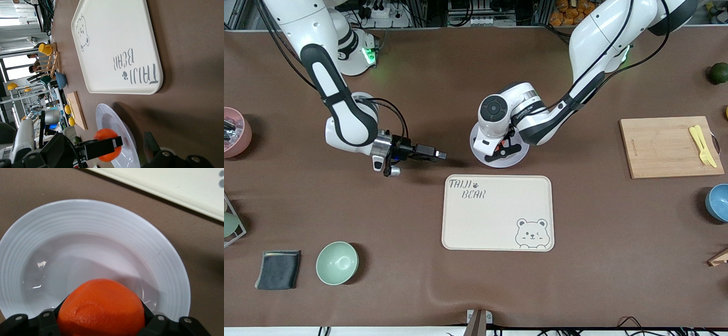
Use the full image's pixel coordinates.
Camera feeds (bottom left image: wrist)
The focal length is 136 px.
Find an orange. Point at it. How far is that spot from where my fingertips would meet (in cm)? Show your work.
Where the fingertips would meet: at (104, 304), depth ≈ 16.4 cm
Orange: at (101, 306), depth ≈ 9.7 cm
Ahead = object depth − fingertip depth = 9.7 − 16.4 = -6.7 cm
Right of the fingertips ≈ 0.2 cm
Down from the fingertips ≈ -2.4 cm
Total distance = √(ahead² + right² + down²) = √((-6.7)² + 0.2² + (-2.4)²) = 7.1 cm
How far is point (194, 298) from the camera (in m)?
0.167
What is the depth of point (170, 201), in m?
0.137
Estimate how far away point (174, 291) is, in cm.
13.7
